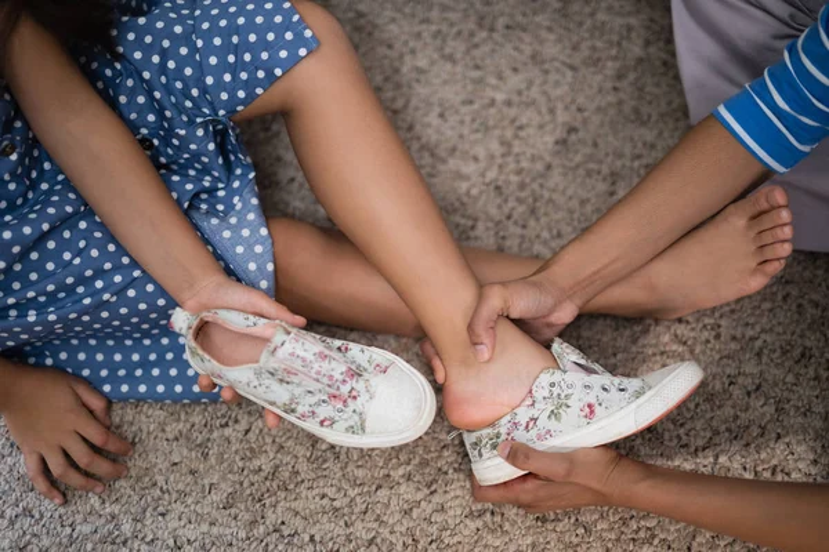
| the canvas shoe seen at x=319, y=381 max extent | 0.215 m |
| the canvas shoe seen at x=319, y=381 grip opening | 0.073 m |
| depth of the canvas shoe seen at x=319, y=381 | 0.912 m |
